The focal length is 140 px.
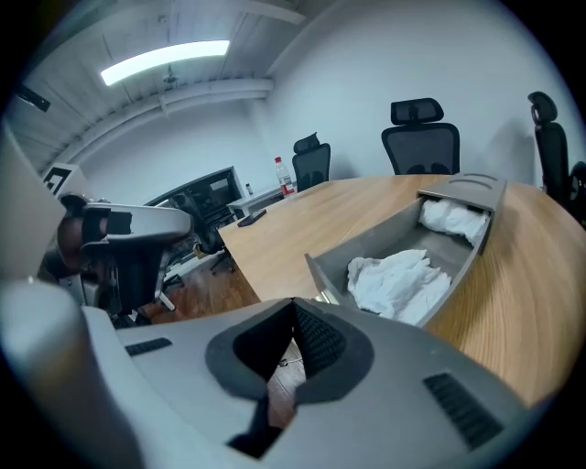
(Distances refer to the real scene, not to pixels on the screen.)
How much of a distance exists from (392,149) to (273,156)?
2.15m

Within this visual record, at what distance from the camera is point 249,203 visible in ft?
5.33

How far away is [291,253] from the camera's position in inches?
10.10

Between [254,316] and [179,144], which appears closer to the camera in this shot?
[254,316]

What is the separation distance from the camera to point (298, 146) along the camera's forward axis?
1394 mm

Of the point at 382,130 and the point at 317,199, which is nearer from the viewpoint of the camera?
the point at 317,199

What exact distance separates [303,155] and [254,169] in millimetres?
1326

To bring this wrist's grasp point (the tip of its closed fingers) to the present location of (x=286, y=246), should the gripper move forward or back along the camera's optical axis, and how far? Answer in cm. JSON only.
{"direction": "forward", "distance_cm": 18.0}

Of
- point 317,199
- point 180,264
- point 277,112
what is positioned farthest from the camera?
point 180,264

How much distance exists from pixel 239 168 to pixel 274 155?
0.68 meters

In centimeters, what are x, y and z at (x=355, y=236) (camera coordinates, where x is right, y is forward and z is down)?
(7.4, 15.3, 0.5)

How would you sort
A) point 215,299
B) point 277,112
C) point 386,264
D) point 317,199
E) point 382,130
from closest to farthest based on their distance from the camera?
1. point 386,264
2. point 317,199
3. point 382,130
4. point 215,299
5. point 277,112

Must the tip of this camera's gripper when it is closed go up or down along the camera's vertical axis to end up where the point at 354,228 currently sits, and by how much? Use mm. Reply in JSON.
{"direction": "up", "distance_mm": 61}

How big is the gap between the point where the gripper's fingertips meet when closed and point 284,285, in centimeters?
8.5

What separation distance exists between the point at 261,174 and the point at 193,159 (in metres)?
1.22

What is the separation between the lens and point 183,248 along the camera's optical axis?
220.1 centimetres

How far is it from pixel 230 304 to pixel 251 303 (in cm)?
25.3

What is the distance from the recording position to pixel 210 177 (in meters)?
2.11

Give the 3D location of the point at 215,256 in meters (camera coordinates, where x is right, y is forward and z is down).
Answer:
(-1.404, 2.328, 0.435)

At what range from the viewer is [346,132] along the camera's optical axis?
4.265ft

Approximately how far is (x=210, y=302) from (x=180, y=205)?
1.16 m

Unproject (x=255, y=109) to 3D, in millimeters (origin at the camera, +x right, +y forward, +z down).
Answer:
(-630, 1890, -2132)

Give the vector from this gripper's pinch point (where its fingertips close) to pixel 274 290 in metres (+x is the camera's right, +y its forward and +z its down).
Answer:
(-0.018, 0.077, 0.029)

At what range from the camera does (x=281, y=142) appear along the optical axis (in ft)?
6.79

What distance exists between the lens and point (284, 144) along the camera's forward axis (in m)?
2.05

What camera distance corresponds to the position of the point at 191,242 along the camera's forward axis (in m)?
2.27

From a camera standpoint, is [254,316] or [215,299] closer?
[254,316]
